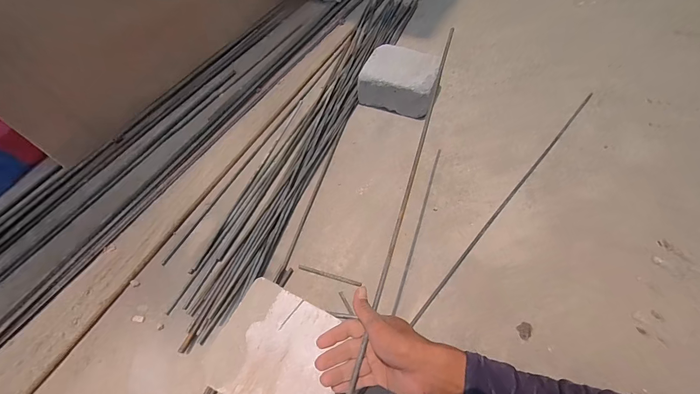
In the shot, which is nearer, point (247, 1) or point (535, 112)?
point (535, 112)

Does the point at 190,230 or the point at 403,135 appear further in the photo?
the point at 403,135

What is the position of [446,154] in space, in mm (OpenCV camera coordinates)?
(243, -107, 822)

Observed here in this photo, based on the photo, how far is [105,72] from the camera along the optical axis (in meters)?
0.92

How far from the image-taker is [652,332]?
0.57m

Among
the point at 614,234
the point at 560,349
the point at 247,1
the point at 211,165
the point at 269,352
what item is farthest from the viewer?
the point at 247,1

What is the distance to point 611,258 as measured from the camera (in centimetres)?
66.5

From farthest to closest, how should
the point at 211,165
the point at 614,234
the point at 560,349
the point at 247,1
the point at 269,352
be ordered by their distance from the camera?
the point at 247,1 → the point at 211,165 → the point at 614,234 → the point at 560,349 → the point at 269,352

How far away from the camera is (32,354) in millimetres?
596

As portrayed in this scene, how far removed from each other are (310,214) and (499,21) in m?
1.00

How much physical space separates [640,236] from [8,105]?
144.2cm

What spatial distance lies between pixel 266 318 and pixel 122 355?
30.6cm

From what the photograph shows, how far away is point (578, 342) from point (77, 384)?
0.88 m

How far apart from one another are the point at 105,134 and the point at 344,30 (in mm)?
850

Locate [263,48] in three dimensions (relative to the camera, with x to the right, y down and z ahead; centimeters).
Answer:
(-30.8, -53.3, 116.6)

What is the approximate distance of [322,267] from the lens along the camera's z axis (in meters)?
0.66

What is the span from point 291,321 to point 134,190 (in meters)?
0.56

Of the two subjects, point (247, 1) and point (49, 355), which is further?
point (247, 1)

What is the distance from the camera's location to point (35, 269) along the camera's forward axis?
0.70 m

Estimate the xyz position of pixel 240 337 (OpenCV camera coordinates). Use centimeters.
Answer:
(-16.9, 21.7, 50.4)

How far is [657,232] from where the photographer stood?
67.2cm

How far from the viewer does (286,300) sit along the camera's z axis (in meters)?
0.53

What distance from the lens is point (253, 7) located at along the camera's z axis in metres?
1.27
